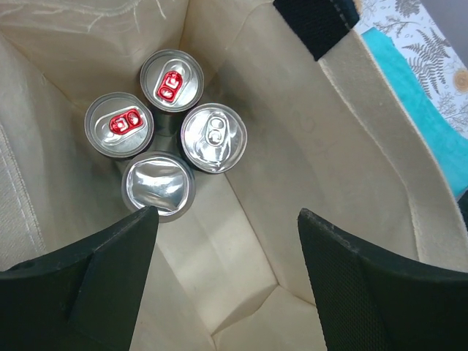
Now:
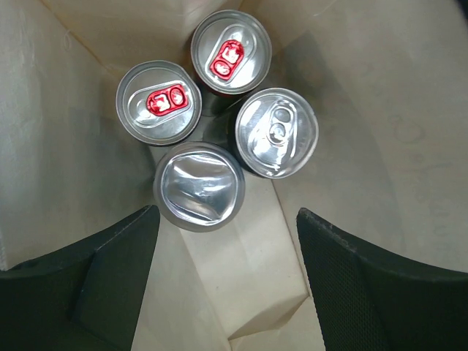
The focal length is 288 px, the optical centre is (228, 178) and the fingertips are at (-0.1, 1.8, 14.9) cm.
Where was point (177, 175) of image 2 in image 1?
[139, 178]
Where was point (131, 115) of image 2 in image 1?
[98, 137]
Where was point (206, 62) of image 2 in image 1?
[154, 90]
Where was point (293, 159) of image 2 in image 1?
[231, 156]
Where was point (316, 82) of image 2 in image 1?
[243, 96]
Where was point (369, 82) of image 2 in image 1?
[272, 91]
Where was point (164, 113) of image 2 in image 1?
[124, 132]
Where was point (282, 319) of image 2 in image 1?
[256, 309]
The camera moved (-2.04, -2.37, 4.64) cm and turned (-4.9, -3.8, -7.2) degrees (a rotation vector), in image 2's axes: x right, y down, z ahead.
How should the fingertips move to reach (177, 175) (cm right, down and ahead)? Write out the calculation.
Match in image 1: (139, 178)
Lens distortion: small
Without the rotation = (139, 178) rotated by (4.9, 3.8, 7.2) degrees = (161, 144)
Shift in y = 144 − 175 = -31 px
Pixels from centre = 144 − 178 = -34 px
Depth = (focal length × move down − pixels from centre × move ahead) / shift = (288 × (-2.37) − (-34) × 4.64) / (-31) = (-682.56 − (-157.76)) / (-31) = -524.8 / (-31) = 16.9 cm
Right of the camera = (x − centre x) × depth / focal length = (177 − 228) × 16.9 / 288 = -3.0 cm
Down from the camera = (y − centre y) × depth / focal length = (175 − 178) × 16.9 / 288 = -0.2 cm
From the fingertips = (right, down, depth) − fingertips = (-3.0, -0.2, 16.9) − (-0.1, 1.8, 14.9) = (-2.9, -2.0, 2.0) cm
Between the fingers? no
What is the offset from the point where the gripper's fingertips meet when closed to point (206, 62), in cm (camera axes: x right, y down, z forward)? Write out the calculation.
Match in image 1: (154, 90)
Lens distortion: small
Without the rotation = (154, 90) rotated by (4.9, 3.8, 7.2) degrees = (185, 56)
Shift in x = 185 − 206 = -21 px
Pixels from centre = 185 − 228 = -43 px
Depth = (focal length × move right − pixels from centre × move ahead) / shift = (288 × (-2.04) − (-43) × 4.64) / (-21) = (-587.52 − (-199.52)) / (-21) = -388 / (-21) = 18.5 cm
Right of the camera = (x − centre x) × depth / focal length = (206 − 228) × 18.5 / 288 = -1.4 cm
Down from the camera = (y − centre y) × depth / focal length = (62 − 178) × 18.5 / 288 = -7.5 cm
From the fingertips = (right, down, depth) − fingertips = (-1.4, -7.5, 18.5) − (-0.1, 1.8, 14.9) = (-1.3, -9.3, 3.6) cm
Between the fingers? no
